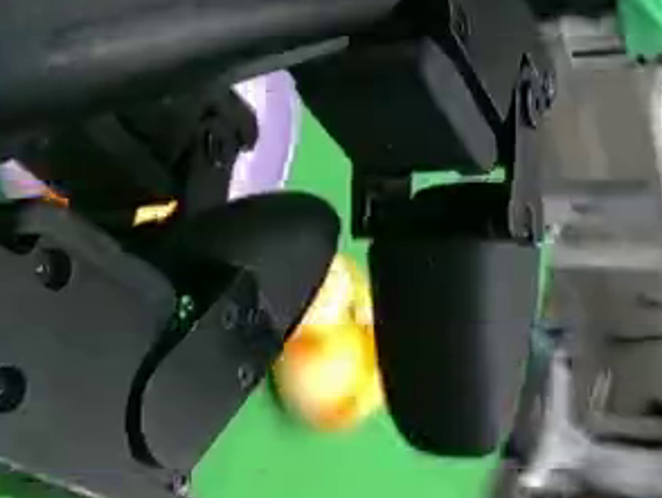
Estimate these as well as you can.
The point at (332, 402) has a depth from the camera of 51 centimeters.
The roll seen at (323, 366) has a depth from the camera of 50 centimeters.
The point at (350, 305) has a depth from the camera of 55 centimeters.
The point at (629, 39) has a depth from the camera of 111 centimeters.
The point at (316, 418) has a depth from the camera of 52 centimeters.
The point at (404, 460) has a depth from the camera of 66 centimeters.
